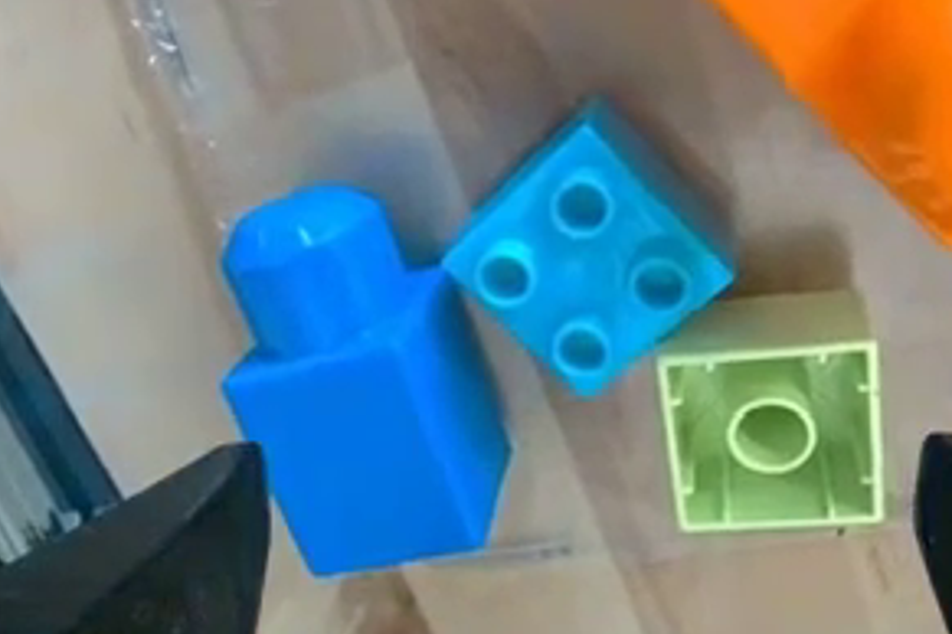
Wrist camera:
- The blue brick at pixel [361, 390] length? Roughly is fine.
- 6 cm
- Give your best guess for how wide the blue brick at pixel [361, 390] is. Roughly is fine.
- 4 cm
- I'm wondering how far the blue brick at pixel [361, 390] is from the light green brick at pixel [767, 370]. Roughly is fine.
- 6 cm
- What depth does the camera see the blue brick at pixel [361, 390] at? Roughly is fine.
- 16 cm
- open gripper how much for the small teal brick at pixel [593, 259]? Roughly is fine.
- 3 cm
- For this image, determine the depth of the small teal brick at pixel [593, 259]. Roughly is fine.
- 16 cm
